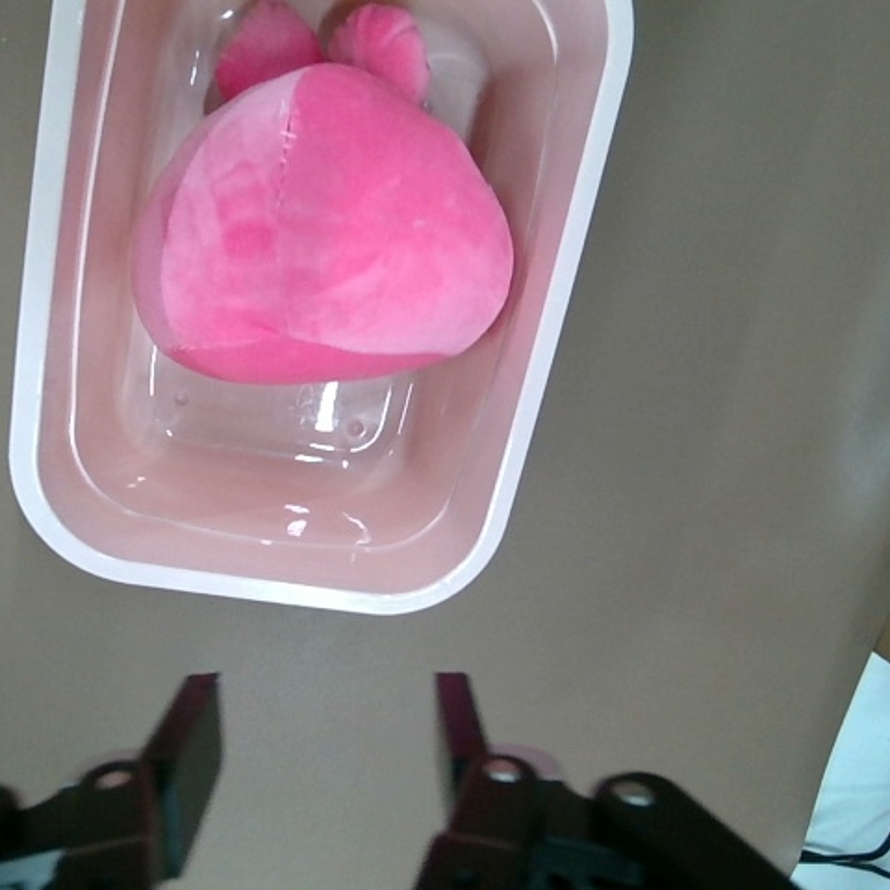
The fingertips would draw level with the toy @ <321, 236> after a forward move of 0.156 meters.
